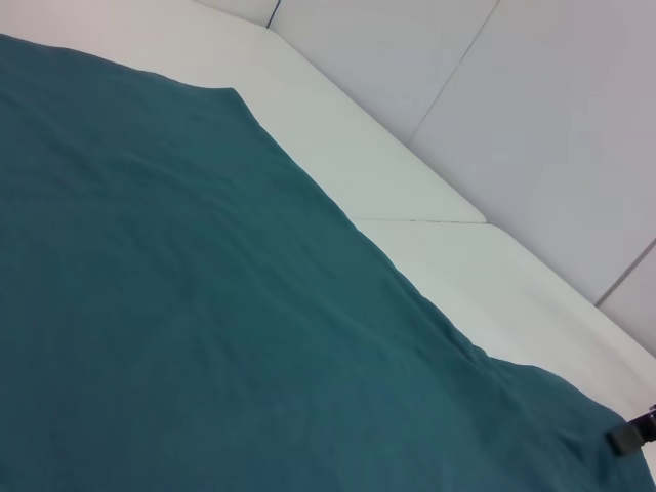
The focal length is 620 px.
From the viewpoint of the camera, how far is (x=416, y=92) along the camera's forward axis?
100.3 cm

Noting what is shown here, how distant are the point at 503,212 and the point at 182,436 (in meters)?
0.709

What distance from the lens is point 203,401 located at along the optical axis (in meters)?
0.336

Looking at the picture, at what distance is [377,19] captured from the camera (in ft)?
3.423

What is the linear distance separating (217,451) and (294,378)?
8.6 cm

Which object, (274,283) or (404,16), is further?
(404,16)

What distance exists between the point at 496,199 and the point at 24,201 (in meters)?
0.692

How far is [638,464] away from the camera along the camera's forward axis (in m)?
0.497

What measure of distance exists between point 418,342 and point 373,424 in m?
0.126

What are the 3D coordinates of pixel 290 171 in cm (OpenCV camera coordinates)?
(-3.2, -8.3, 65.8)

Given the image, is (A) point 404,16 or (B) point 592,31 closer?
(B) point 592,31

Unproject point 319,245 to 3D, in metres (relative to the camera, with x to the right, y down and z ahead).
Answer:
(-0.002, -0.004, 0.557)

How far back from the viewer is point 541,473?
17.17 inches

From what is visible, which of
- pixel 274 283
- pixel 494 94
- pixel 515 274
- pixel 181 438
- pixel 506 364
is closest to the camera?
pixel 181 438

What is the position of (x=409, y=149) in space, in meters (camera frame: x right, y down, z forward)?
(0.143, -0.164, 1.014)

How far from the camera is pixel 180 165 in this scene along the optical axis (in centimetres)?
54.5

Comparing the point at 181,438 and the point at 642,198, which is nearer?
the point at 181,438

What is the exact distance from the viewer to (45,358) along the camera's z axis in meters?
0.307

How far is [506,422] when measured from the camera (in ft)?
1.527

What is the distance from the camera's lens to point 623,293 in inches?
32.20

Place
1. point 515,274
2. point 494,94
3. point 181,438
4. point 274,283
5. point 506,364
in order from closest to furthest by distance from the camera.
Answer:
point 181,438
point 274,283
point 506,364
point 515,274
point 494,94

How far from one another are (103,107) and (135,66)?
148 mm

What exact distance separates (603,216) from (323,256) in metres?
0.470
